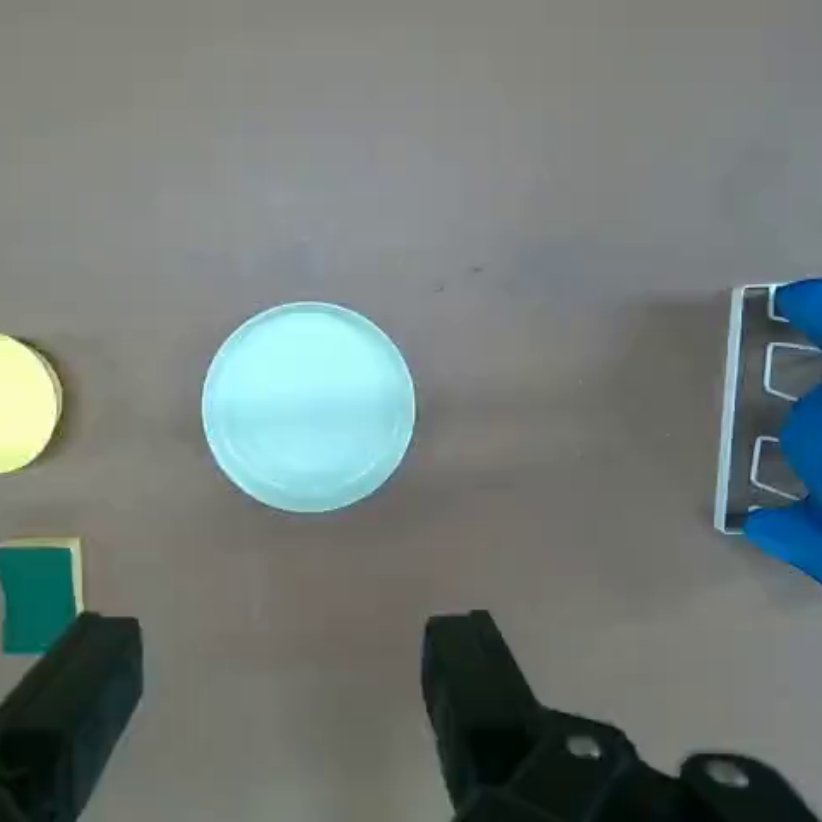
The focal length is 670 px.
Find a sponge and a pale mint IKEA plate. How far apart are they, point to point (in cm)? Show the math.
Sponge: at (40, 569), depth ≈ 59.3 cm
Pale mint IKEA plate: at (310, 389), depth ≈ 58.6 cm
Gap in the image plane ≈ 29.2 cm
Depth gap = 59.3 − 58.6 = 0.7 cm
Straight-line distance = √(gap in the image plane² + depth gap²) = √(29.2² + 0.7²) = 29.2 cm
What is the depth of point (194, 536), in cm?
61.0
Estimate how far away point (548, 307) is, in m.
0.579
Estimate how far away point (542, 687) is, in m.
0.641
